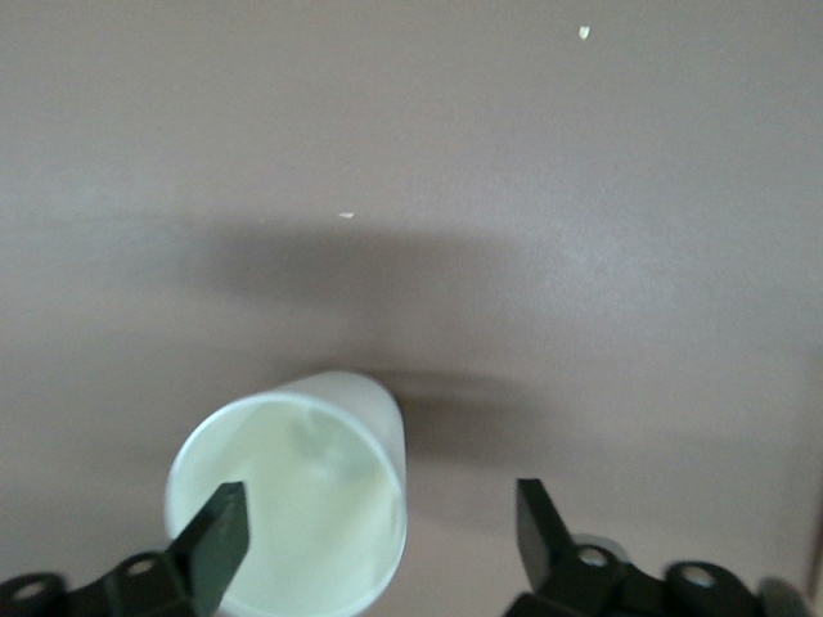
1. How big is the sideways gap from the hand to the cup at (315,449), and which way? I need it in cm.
For the cup at (315,449): 3.5cm to the left.
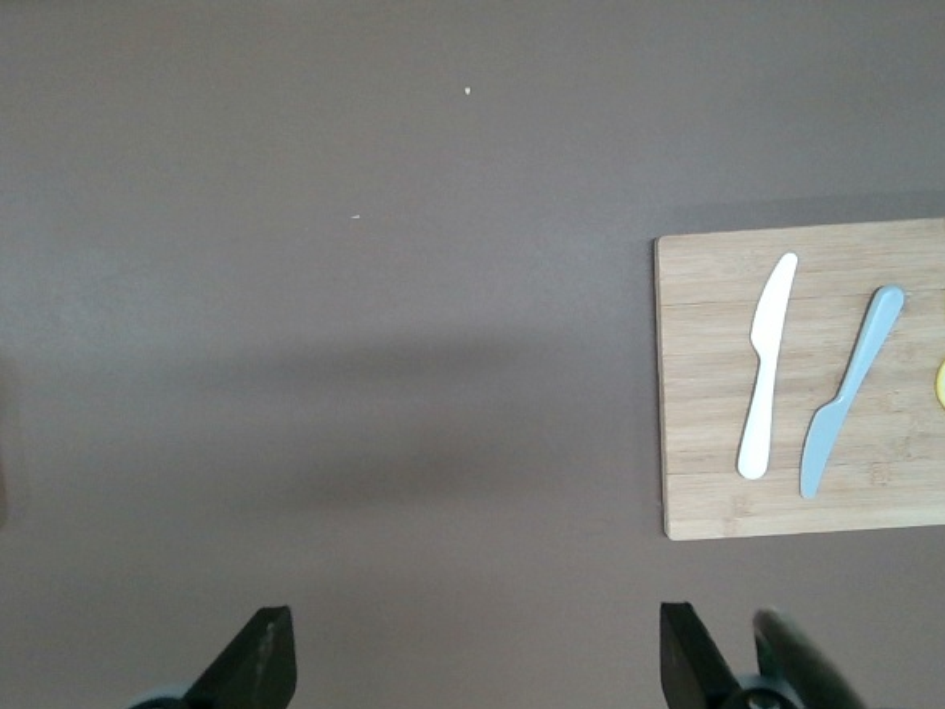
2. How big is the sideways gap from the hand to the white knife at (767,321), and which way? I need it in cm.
For the white knife at (767,321): 20.3cm to the right.
